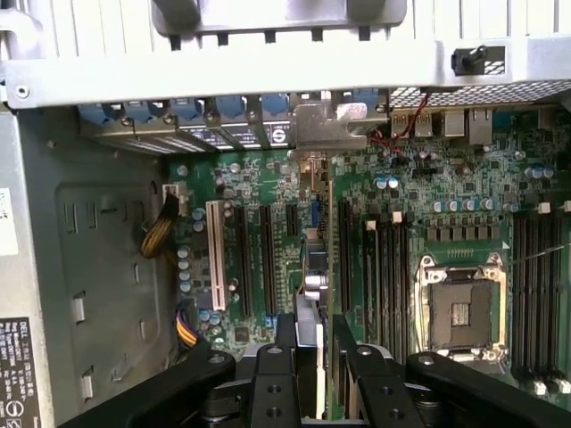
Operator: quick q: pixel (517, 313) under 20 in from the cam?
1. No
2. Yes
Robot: 2.
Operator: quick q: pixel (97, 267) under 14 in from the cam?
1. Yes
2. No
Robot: 1.
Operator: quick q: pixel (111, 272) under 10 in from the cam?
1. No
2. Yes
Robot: 2.
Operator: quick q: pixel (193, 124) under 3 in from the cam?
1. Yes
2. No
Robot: 2.
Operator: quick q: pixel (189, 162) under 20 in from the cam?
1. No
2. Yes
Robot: 2.
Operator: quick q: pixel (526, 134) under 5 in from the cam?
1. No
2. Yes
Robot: 1.
